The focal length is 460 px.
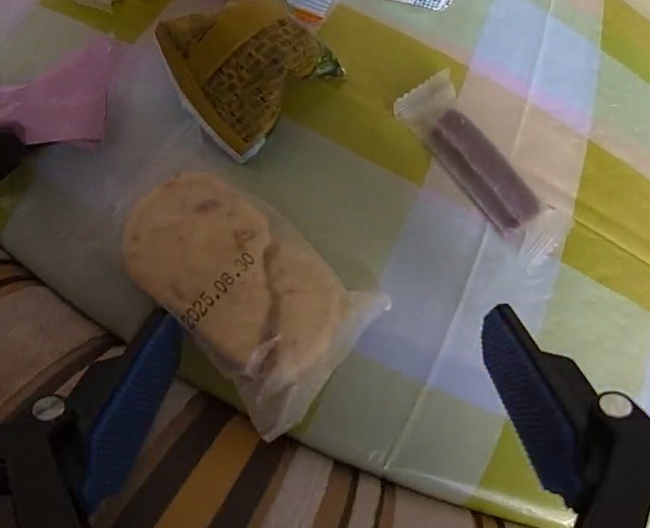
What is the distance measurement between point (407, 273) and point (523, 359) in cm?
5.3

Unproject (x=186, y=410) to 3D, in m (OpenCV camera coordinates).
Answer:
(-0.038, 0.042, 0.121)

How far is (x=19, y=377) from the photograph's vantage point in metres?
0.098

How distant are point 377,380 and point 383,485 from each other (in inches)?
1.33

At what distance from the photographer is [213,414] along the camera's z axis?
12.4cm

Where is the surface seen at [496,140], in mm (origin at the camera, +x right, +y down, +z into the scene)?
(61, -43, 152)

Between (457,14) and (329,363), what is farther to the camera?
(457,14)

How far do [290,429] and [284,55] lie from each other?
0.344ft

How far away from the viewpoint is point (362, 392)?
0.130 metres

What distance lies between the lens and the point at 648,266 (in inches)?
5.93

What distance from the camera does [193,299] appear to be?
113mm

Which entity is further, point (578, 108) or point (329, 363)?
point (578, 108)

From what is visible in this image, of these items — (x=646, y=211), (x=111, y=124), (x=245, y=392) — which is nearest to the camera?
(x=245, y=392)

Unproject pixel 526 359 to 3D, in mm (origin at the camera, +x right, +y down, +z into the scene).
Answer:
(42, 21, 90)

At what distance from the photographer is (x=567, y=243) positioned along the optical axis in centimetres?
14.7

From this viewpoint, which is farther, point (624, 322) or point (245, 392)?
point (624, 322)

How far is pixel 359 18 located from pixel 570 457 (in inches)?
6.18

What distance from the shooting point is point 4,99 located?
0.374 feet

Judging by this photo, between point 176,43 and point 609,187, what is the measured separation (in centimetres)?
16.5

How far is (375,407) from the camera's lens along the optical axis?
0.130m

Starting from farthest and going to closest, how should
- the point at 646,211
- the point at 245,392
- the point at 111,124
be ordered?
the point at 646,211
the point at 111,124
the point at 245,392

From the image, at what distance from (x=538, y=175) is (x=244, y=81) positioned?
107mm

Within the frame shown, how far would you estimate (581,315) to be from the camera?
0.469 ft
